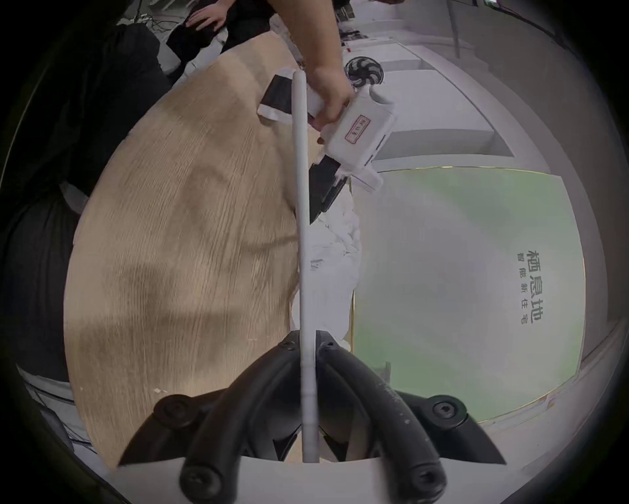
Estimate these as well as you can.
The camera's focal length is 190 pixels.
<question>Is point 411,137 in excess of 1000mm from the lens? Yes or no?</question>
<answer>yes</answer>
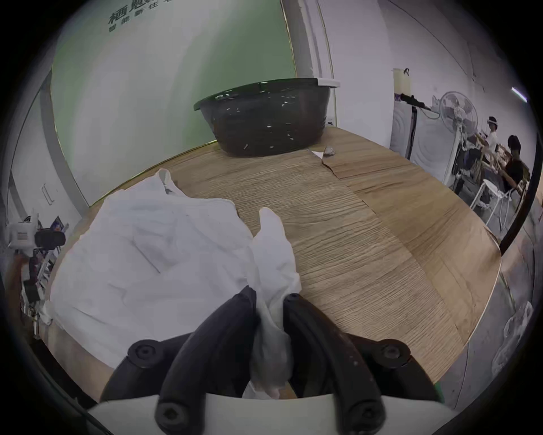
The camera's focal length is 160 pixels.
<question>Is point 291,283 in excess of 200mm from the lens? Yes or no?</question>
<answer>no</answer>
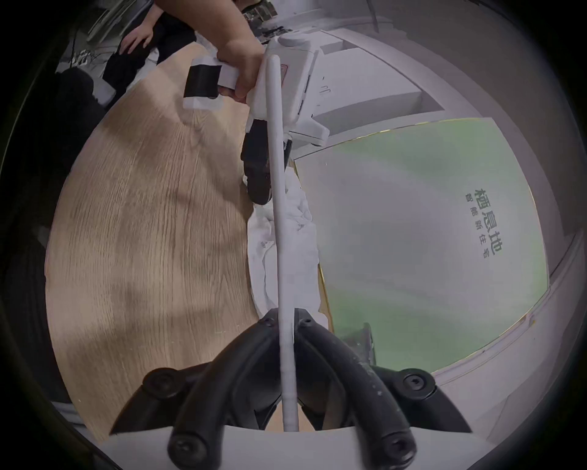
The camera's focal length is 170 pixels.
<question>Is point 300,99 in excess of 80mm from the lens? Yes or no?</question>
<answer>yes</answer>
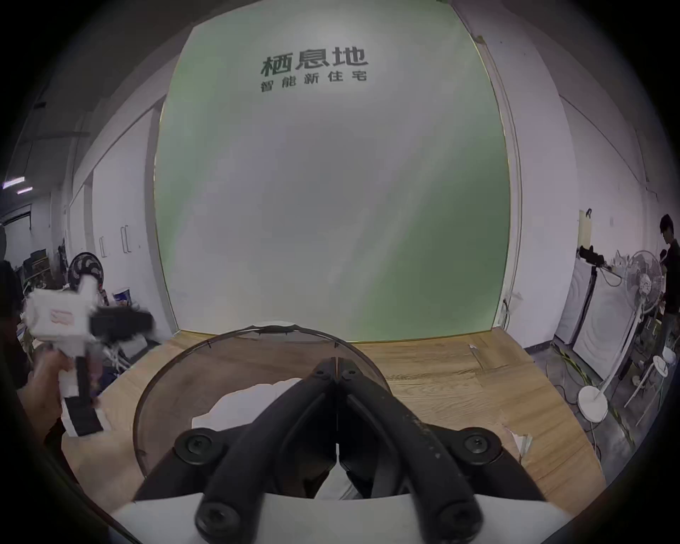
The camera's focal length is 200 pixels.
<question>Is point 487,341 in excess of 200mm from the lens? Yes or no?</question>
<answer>yes</answer>
